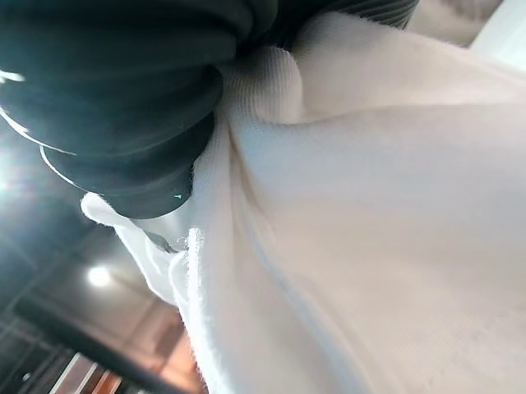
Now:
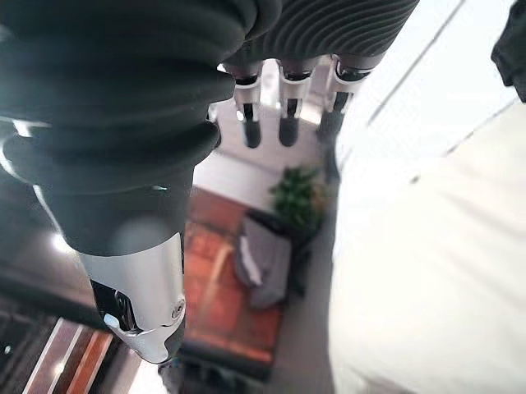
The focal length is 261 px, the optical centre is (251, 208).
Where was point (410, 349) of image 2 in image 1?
out of view
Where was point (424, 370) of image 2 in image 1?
out of view
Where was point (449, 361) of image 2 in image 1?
out of view
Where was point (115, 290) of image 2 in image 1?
on the gripper
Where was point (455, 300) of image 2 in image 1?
out of view
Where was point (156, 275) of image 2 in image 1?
on the gripper
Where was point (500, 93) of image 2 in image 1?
out of view
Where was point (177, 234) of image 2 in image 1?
on the gripper
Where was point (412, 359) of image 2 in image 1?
out of view
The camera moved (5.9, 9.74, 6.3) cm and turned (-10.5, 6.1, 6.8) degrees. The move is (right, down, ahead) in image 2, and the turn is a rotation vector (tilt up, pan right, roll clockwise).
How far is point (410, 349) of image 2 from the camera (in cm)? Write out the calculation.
Match in image 1: out of view, so can't triangulate
Depth ≈ 50.8 cm
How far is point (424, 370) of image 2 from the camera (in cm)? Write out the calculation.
Match in image 1: out of view, so can't triangulate
Depth ≈ 49.5 cm
